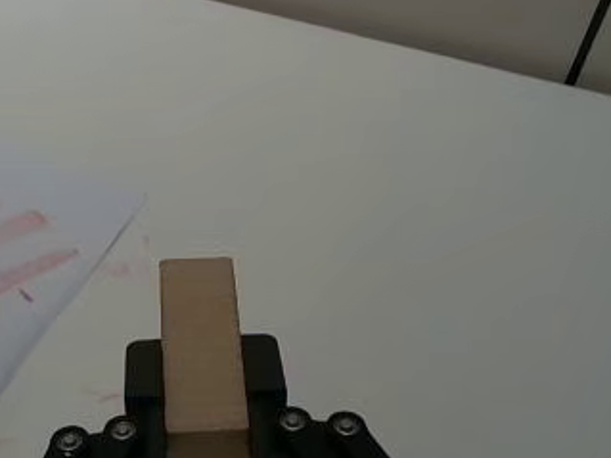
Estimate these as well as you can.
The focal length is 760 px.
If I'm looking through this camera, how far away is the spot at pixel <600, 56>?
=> That's 36.7 cm.
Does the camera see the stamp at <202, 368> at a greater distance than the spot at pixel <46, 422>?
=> no
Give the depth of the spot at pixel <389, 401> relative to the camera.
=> The spot at pixel <389, 401> sits about 25.6 cm away.
